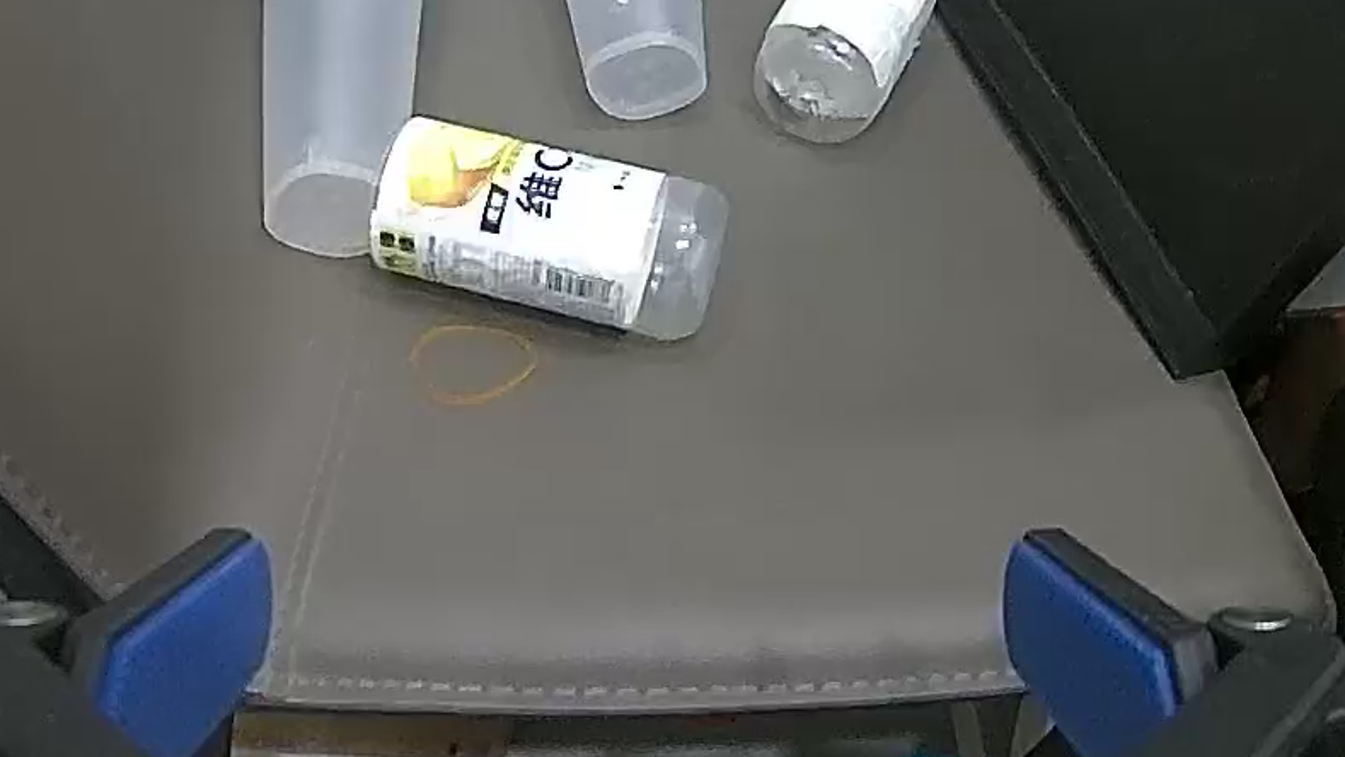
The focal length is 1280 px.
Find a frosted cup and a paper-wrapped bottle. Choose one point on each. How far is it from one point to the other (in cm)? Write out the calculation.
Frosted cup: pixel (341, 46), depth: about 51.2 cm
Paper-wrapped bottle: pixel (848, 29), depth: about 55.2 cm
Gap across the image: about 21.5 cm
Depth gap = 55.2 - 51.2 = 4.0 cm
Total distance = sqrt(gap across the image^2 + depth gap^2) = sqrt(21.5^2 + 4.0^2) = 21.9 cm
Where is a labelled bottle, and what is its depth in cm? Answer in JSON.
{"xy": [546, 229], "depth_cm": 46.8}
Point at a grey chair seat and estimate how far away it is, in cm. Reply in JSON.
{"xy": [827, 473], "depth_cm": 47.0}
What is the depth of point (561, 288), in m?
0.475
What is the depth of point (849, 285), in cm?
53.3
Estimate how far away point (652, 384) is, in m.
0.486
